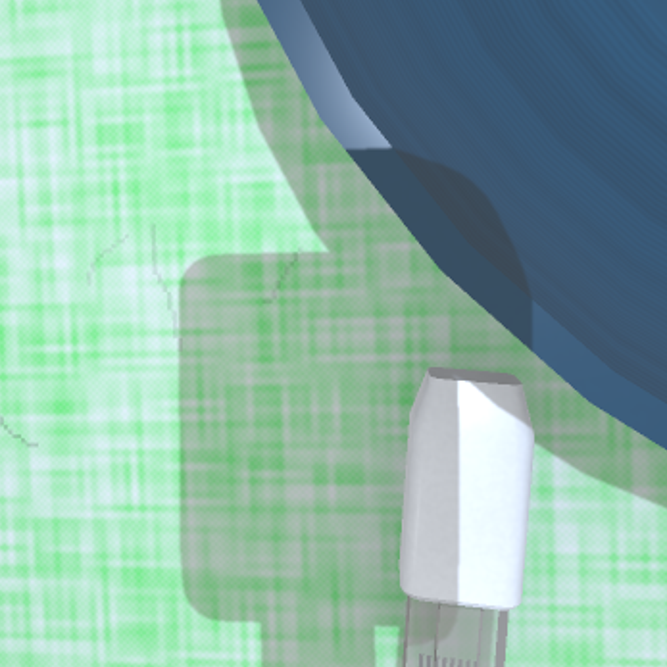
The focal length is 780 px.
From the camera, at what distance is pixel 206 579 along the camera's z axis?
0.360 feet

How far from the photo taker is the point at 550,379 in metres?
0.10

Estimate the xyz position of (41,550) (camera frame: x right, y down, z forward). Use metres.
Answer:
(-0.041, 0.030, 0.111)

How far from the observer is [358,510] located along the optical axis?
0.11 meters

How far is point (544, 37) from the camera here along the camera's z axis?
0.279 feet

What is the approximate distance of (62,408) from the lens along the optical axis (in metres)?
0.11

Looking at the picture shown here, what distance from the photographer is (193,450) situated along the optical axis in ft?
0.35

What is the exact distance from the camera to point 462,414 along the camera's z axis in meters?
0.09

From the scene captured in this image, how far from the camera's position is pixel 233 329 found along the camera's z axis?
10.5 centimetres
